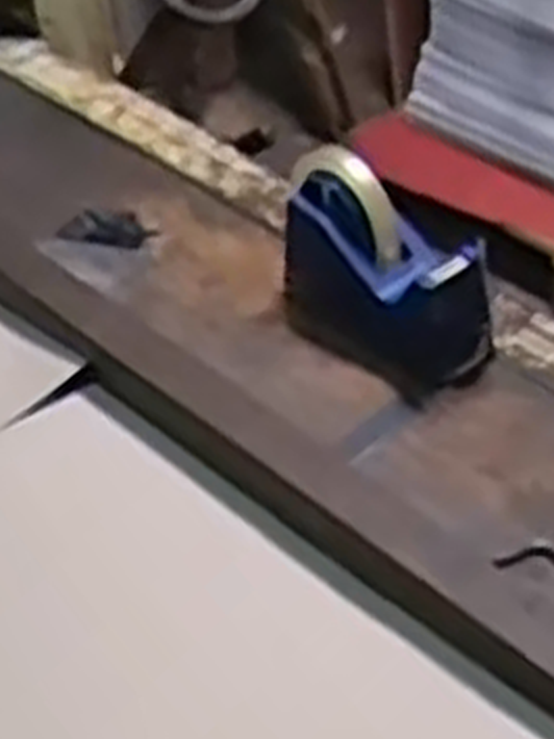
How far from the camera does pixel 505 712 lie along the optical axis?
2.418 feet

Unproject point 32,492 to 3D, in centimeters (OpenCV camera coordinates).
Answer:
(-15.5, 7.8, 92.3)

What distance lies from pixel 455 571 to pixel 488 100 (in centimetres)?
200.5

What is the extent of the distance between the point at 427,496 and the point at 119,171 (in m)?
0.476

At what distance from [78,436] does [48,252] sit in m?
0.202

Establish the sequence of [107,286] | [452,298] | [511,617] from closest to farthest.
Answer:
[511,617] < [452,298] < [107,286]

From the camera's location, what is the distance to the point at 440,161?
2.828 m

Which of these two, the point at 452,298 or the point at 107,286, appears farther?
the point at 107,286

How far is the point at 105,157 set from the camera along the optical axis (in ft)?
4.179

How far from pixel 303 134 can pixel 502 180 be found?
409 mm

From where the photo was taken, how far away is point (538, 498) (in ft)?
2.862

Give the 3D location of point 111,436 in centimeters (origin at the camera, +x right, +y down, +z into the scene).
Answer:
(-10.7, 4.3, 94.5)

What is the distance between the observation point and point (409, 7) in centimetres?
276.1

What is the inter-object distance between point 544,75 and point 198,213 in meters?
1.520

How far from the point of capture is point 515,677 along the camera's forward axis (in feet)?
2.420

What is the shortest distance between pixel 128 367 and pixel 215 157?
34.1 cm

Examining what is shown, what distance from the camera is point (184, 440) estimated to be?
0.930 m

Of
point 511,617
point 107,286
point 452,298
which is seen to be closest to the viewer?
point 511,617

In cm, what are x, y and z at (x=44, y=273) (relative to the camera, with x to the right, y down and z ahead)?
(-16.8, -6.9, 106.3)

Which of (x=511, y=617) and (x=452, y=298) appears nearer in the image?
(x=511, y=617)

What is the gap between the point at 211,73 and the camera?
2.876 metres

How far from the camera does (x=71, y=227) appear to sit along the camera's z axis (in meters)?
1.161
